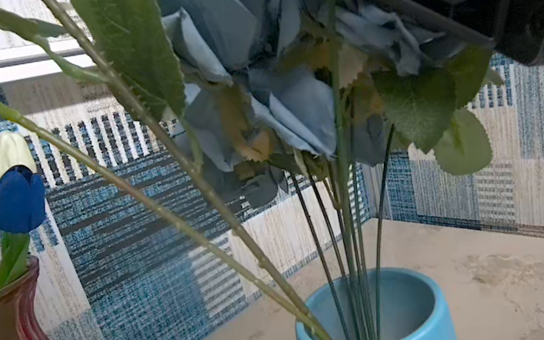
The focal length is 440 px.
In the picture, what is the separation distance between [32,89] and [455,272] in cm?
57.6

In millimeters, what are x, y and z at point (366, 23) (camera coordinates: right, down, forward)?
(37, -52, 171)

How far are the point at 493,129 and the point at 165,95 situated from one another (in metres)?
0.67

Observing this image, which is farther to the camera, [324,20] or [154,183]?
[154,183]

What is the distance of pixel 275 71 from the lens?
0.18 metres

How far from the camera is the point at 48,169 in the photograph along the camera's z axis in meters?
0.56

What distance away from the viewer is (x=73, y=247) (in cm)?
57.2

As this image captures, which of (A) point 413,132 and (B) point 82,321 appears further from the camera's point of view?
(B) point 82,321

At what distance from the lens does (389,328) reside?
225 mm

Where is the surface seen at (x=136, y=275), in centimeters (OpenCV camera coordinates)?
(-17.8, 13.5, 61.7)

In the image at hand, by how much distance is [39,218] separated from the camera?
0.36 meters

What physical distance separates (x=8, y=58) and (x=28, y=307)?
23.3 centimetres

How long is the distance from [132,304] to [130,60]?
0.52m

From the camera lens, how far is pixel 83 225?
1.900ft

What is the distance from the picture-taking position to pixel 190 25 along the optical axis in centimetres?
15.2

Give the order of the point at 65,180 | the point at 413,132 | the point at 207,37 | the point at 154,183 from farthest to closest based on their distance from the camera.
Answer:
the point at 154,183
the point at 65,180
the point at 413,132
the point at 207,37

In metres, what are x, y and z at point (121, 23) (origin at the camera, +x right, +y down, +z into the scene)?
(-0.046, -0.042, 0.151)

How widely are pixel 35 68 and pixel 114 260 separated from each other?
23.3 cm

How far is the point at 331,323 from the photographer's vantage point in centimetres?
22.1

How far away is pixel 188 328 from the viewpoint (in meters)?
0.66

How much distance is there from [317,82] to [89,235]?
19.00 inches

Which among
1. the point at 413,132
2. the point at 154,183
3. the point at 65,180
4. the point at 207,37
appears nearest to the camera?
the point at 207,37
